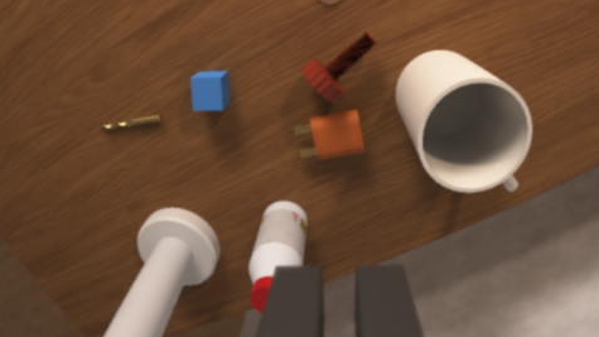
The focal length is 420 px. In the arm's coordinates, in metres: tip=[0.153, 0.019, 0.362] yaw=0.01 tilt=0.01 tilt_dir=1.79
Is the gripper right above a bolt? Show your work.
Bolt: at (339, 65)
Spot straight below the gripper: (337, 53)
Error right in the image ≈ 0.002 m
Error up in the image ≈ -0.005 m
Image right, in the arm's axes = (cos(yaw), sin(yaw)) = (cos(0.01), sin(0.01)) = (1.000, 0.010)
Image up, in the arm's axes = (-sin(yaw), cos(yaw)) = (-0.010, 1.000)
Move = error right * image right + error up * image up = 0.002 * (1.000, 0.010) + (-0.005) * (-0.010, 1.000) = (0.002, -0.005) m
Target = tip + move = (0.153, 0.019) + (0.002, -0.005) = (0.155, 0.014) m
Length of the move = sqrt(0.002^2 + (-0.005)^2) = 0.005 m
Lined up (within 0.02 m)? 0.005 < 0.02, so yes
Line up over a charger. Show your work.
Charger: at (333, 135)
Spot straight below the gripper: (337, 53)
Error right in the image ≈ -0.004 m
Error up in the image ≈ -0.067 m
Image right, in the arm's axes = (cos(yaw), sin(yaw)) = (cos(0.01), sin(0.01)) = (1.000, 0.010)
Image up, in the arm's axes = (-sin(yaw), cos(yaw)) = (-0.010, 1.000)
Move = error right * image right + error up * image up = -0.004 * (1.000, 0.010) + (-0.067) * (-0.010, 1.000) = (-0.003, -0.067) m
Target = tip + move = (0.153, 0.019) + (-0.003, -0.067) = (0.150, -0.048) m
Length of the move = sqrt((-0.003)^2 + (-0.067)^2) = 0.067 m
Lined up before the move (within 0.02 m)? 0.067 >= 0.02, so no
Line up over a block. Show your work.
Block: at (209, 90)
Spot straight below the gripper: (337, 53)
Error right in the image ≈ -0.106 m
Error up in the image ≈ -0.023 m
Image right, in the arm's axes = (cos(yaw), sin(yaw)) = (cos(0.01), sin(0.01)) = (1.000, 0.010)
Image up, in the arm's axes = (-sin(yaw), cos(yaw)) = (-0.010, 1.000)
Move = error right * image right + error up * image up = -0.106 * (1.000, 0.010) + (-0.023) * (-0.010, 1.000) = (-0.106, -0.024) m
Target = tip + move = (0.153, 0.019) + (-0.106, -0.024) = (0.047, -0.005) m
Length of the move = sqrt((-0.106)^2 + (-0.024)^2) = 0.109 m
Lined up before the move (within 0.02 m)? 0.109 >= 0.02, so no
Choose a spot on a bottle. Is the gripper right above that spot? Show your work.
Bottle: at (276, 246)
Spot straight below the gripper: (337, 53)
Error right in the image ≈ -0.050 m
Error up in the image ≈ -0.142 m
Image right, in the arm's axes = (cos(yaw), sin(yaw)) = (cos(0.01), sin(0.01)) = (1.000, 0.010)
Image up, in the arm's axes = (-sin(yaw), cos(yaw)) = (-0.010, 1.000)
Move = error right * image right + error up * image up = -0.050 * (1.000, 0.010) + (-0.142) * (-0.010, 1.000) = (-0.049, -0.142) m
Target = tip + move = (0.153, 0.019) + (-0.049, -0.142) = (0.104, -0.123) m
Length of the move = sqrt((-0.049)^2 + (-0.142)^2) = 0.150 m
Lined up (within 0.02 m)? 0.150 >= 0.02, so no
